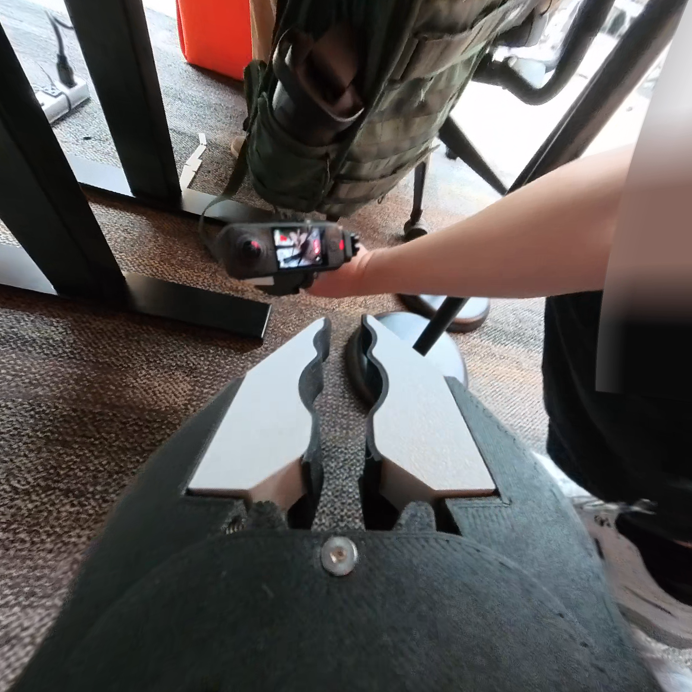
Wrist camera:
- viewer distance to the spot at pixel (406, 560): 4.9 cm.
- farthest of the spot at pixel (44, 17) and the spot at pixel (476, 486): The spot at pixel (44, 17).
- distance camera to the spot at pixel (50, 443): 38.6 cm.
